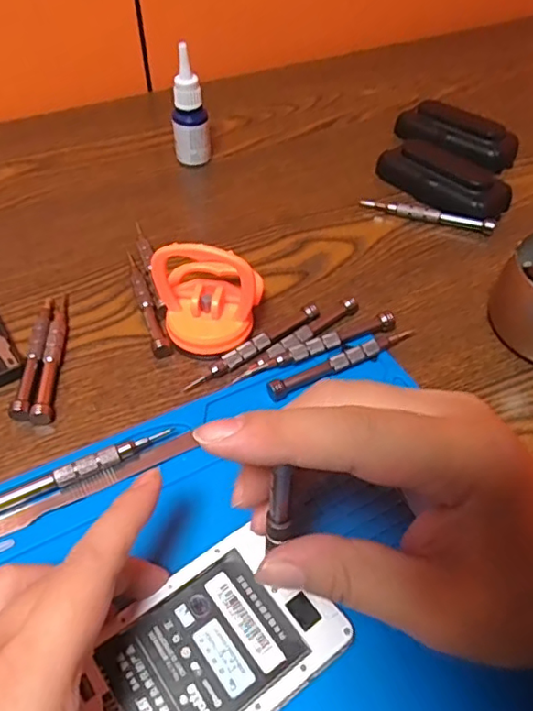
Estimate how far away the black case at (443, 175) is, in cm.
46.8
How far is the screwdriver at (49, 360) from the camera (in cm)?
35.2
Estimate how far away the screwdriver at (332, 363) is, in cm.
34.8
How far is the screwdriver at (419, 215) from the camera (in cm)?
44.5
